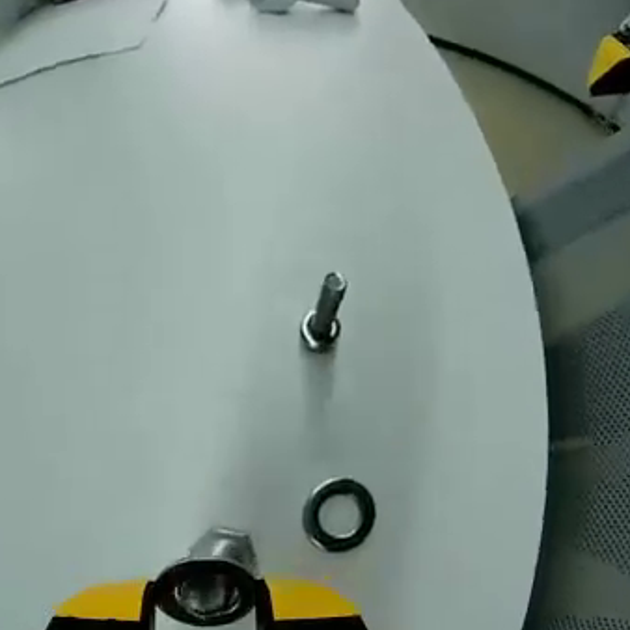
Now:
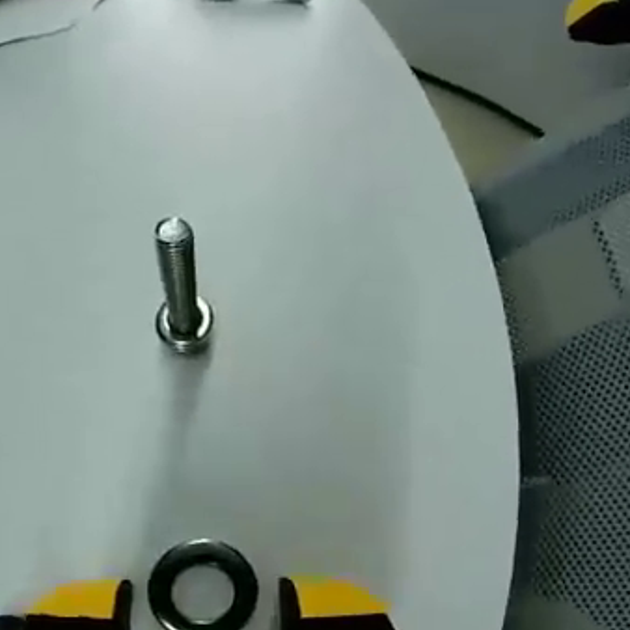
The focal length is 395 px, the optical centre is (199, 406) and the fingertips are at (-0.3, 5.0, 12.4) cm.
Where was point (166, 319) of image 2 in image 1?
[307, 325]
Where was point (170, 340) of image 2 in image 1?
[309, 341]
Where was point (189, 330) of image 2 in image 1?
[323, 333]
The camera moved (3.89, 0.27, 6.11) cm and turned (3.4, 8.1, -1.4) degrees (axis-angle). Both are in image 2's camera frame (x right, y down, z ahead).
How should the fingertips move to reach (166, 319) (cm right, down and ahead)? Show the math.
In image 1: (307, 325)
Lens distortion: small
With the camera's turn undone = (307, 325) rotated by (-3.4, -8.1, 1.4) degrees = (250, 353)
Parallax in x = 250 − 166 = 84 px
Pixels from centre = 250 − 199 = 51 px
Depth = (focal length × move right − pixels from centre × move ahead) / parallax = (395 × 3.89 − 51 × 6.11) / 84 = (1536.55 − 311.61) / 84 = 1224.94 / 84 = 14.6 cm
Right of the camera = (x − centre x) × depth / focal length = (166 − 199) × 14.6 / 395 = -1.2 cm
Down from the camera = (y − centre y) × depth / focal length = (319 − 406) × 14.6 / 395 = -3.2 cm
Offset = (right, down, depth) − fingertips = (-1.2, -3.2, 14.6) − (-0.3, 5.0, 12.4) = (-0.9, -8.2, 2.2) cm
Is that point where the fingertips would close? no
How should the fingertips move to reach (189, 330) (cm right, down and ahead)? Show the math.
In image 1: (323, 333)
Lens distortion: too large to triangulate
Depth ≈ 13.4 cm
Right of the camera = (x − centre x) × depth / focal length = (189 − 199) × 13.4 / 395 = -0.3 cm
Down from the camera = (y − centre y) × depth / focal length = (330 − 406) × 13.4 / 395 = -2.6 cm
Offset = (right, down, depth) − fingertips = (-0.3, -2.6, 13.4) − (-0.3, 5.0, 12.4) = (0.0, -7.6, 1.0) cm
Is that point where the fingertips would close? no
